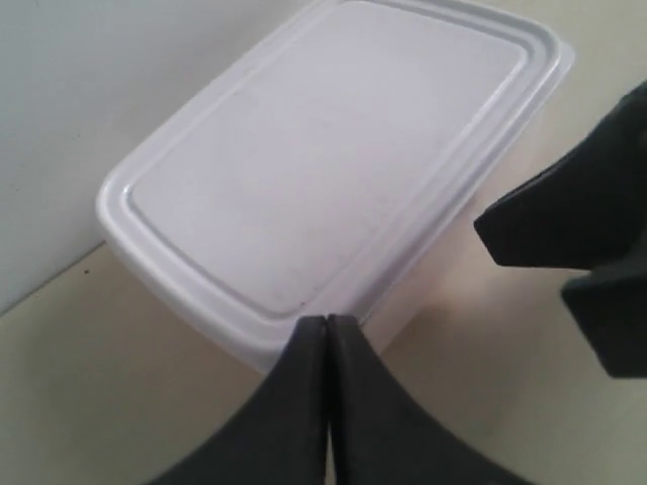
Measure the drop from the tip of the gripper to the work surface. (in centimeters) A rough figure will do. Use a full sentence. The fingertips are 9 centimeters off the work surface.
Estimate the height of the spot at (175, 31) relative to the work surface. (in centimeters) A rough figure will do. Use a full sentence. The spot at (175, 31) is 9 centimeters above the work surface.
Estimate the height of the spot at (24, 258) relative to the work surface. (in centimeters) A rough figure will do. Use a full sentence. Measured up from the work surface, the spot at (24, 258) is at 2 centimeters.
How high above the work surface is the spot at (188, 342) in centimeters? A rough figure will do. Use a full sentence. The spot at (188, 342) is 0 centimeters above the work surface.
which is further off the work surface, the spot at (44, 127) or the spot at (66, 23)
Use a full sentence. The one that's higher is the spot at (66, 23).
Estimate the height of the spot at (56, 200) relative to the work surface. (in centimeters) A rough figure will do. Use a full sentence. Measured up from the work surface, the spot at (56, 200) is at 4 centimeters.
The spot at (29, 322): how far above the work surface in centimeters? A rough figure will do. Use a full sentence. Measured up from the work surface, the spot at (29, 322) is at 0 centimeters.
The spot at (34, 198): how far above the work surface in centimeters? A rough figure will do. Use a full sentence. The spot at (34, 198) is 5 centimeters above the work surface.
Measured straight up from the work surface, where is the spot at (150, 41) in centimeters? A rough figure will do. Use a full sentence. Relative to the work surface, the height of the spot at (150, 41) is 9 centimeters.
